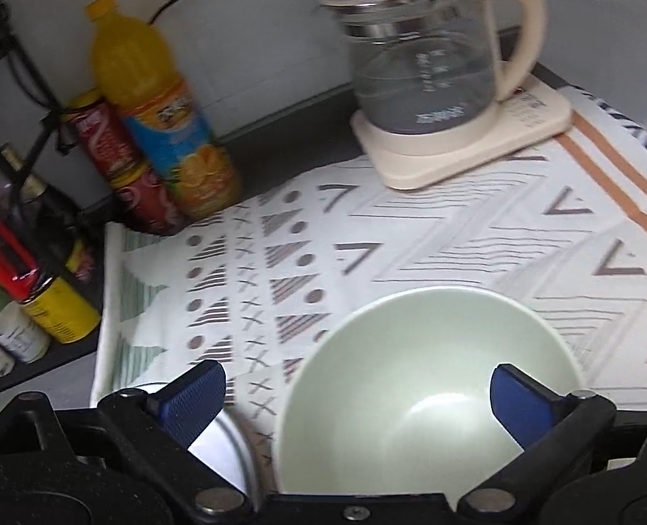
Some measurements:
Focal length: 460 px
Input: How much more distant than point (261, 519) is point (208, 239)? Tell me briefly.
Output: Just about 44.2 centimeters.
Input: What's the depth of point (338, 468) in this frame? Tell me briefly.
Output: The camera is 23.5 centimeters from point (338, 468).
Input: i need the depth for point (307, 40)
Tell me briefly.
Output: It's about 49.2 centimeters away.
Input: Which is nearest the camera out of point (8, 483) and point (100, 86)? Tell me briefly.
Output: It looks like point (8, 483) is nearer.
